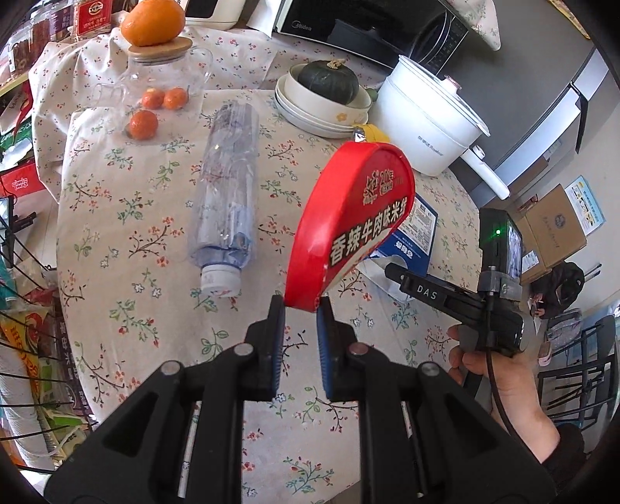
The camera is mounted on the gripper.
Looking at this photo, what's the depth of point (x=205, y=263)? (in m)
0.172
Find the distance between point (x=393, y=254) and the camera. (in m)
0.260
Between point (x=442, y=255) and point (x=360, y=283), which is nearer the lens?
point (x=360, y=283)
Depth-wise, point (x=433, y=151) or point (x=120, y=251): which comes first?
point (x=120, y=251)
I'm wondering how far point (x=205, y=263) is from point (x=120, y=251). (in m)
0.099
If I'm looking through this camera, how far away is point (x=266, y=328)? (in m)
0.087
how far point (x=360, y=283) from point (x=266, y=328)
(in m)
0.192
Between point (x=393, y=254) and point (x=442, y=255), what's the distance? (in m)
0.147
